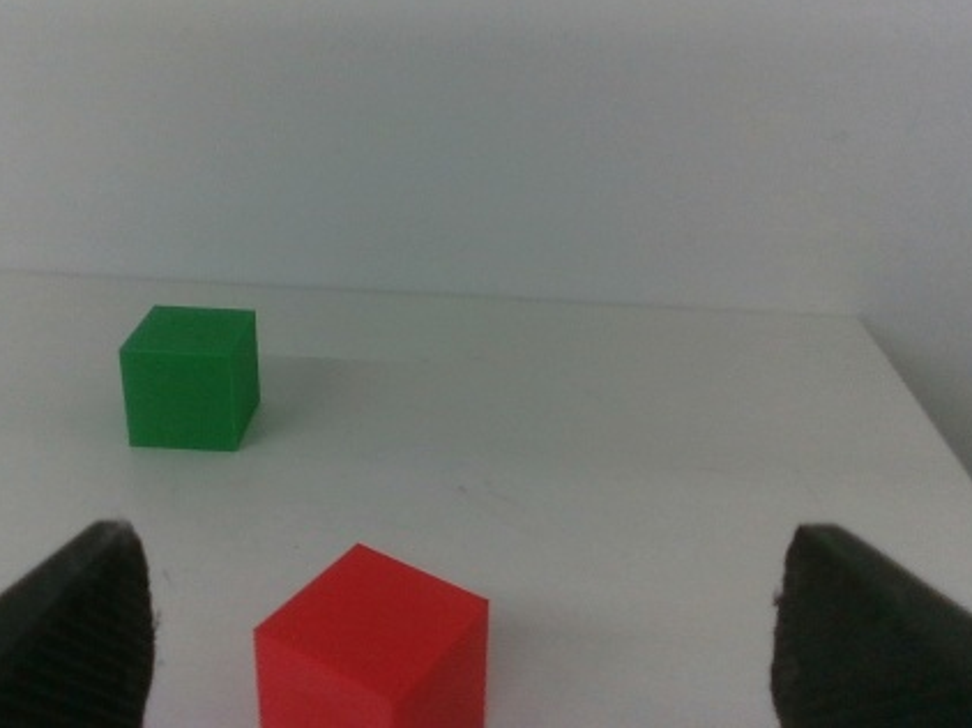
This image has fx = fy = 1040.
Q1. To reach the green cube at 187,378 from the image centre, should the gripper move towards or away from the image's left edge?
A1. Towards.

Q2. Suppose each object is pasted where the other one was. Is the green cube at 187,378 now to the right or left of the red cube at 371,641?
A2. Right.

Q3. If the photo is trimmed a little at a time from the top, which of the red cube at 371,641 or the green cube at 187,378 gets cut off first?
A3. The green cube.

